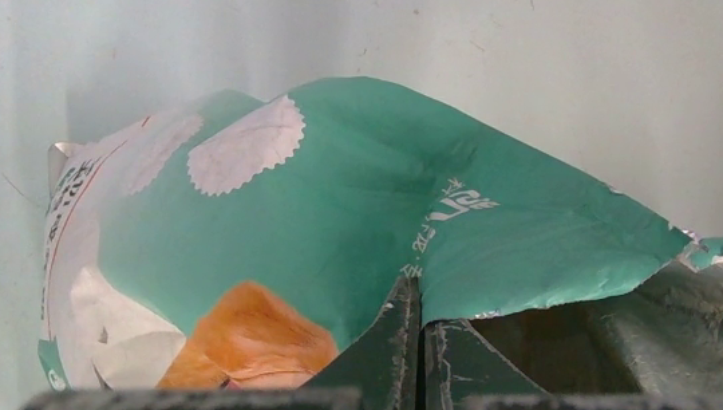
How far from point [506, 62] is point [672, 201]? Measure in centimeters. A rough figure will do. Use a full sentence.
Measured in 3D, the distance from point [672, 201] to point [506, 62] is 19 cm.
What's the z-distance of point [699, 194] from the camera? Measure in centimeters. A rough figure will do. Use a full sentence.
From the lens, point [699, 194] is about 48 cm away.
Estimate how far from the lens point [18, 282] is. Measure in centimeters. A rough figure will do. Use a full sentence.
Point [18, 282] appears at a camera distance of 40 cm.
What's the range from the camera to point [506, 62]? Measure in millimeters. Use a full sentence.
Point [506, 62] appears at a camera distance of 479 mm.
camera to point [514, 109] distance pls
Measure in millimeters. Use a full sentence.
The estimated depth of point [514, 109] from the camera is 473 mm.
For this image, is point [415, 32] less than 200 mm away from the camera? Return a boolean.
false
